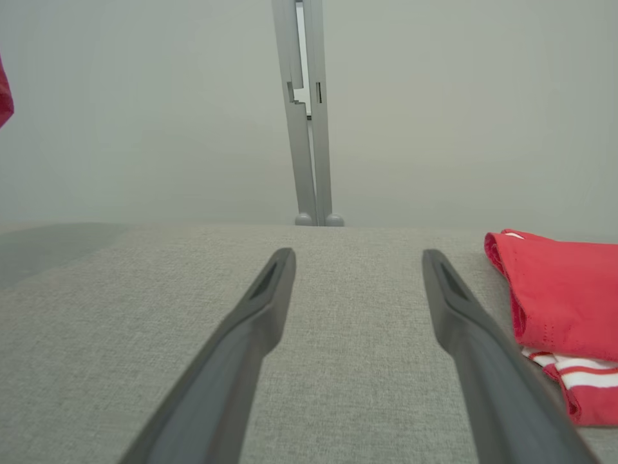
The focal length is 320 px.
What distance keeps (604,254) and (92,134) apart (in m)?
0.89

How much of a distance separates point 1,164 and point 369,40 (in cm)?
90.1

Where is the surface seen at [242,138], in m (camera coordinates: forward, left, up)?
(0.651, 0.130, 0.184)

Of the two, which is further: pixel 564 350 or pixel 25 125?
pixel 25 125

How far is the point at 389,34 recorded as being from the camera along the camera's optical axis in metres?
0.50

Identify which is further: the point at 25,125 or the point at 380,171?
the point at 25,125

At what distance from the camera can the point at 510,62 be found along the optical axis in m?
0.48

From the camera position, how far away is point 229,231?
392 mm

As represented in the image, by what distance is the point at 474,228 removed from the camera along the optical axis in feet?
2.06

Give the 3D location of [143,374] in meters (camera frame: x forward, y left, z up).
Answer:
(0.216, 0.106, -0.092)

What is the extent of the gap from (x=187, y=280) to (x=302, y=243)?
0.12 m

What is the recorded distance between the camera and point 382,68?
529mm

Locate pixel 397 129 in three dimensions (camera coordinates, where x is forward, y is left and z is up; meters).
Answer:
(0.571, -0.163, 0.189)

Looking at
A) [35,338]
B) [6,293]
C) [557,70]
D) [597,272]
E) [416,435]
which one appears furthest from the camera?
[557,70]

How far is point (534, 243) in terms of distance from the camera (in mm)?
263

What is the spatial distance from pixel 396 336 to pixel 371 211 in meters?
0.47

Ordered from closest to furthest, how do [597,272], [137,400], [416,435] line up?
1. [416,435]
2. [137,400]
3. [597,272]

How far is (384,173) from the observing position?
0.62 metres

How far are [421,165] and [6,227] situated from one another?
2.122ft

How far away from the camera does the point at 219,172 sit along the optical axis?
70.0 cm

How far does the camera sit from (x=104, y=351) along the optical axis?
23.7 cm

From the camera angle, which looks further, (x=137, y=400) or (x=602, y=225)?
(x=602, y=225)

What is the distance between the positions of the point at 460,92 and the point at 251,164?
41.9cm
